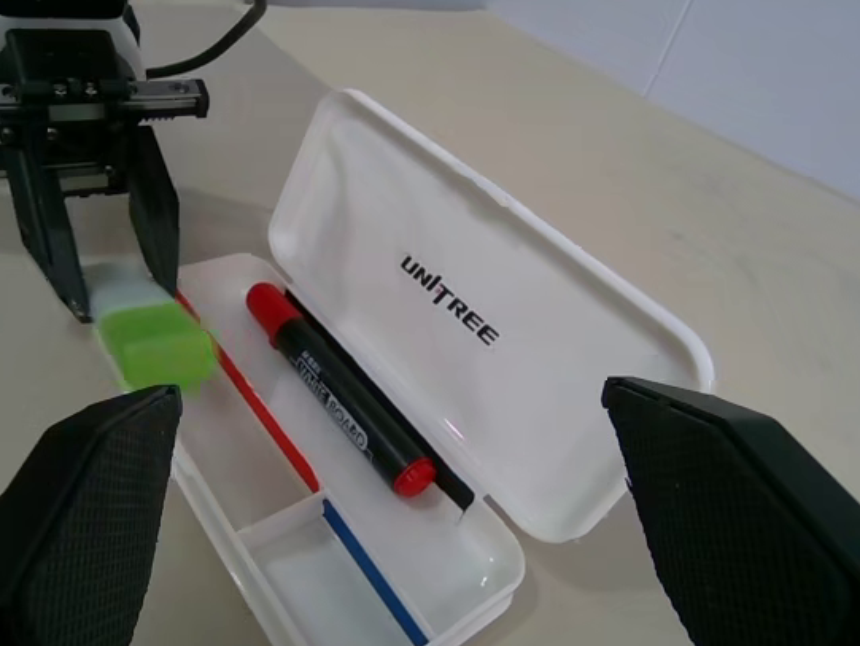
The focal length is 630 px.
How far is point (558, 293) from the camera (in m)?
0.215
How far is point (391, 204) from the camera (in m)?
0.264
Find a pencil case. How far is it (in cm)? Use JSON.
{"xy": [482, 578], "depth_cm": 22.6}
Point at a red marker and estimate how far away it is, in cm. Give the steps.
Location: (337, 395)
Edges: (321, 403), (352, 376)
Span in the image = sqrt((352 - 321)^2 + (403 - 376)^2) = 41 px
Physical span: about 1.8 cm
Distance = focal length * physical span / span in the image = 630 * 1.8 / 41 = 27.7 cm
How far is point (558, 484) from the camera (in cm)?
22.5
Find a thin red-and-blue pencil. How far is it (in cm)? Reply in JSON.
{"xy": [267, 419], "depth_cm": 25.4}
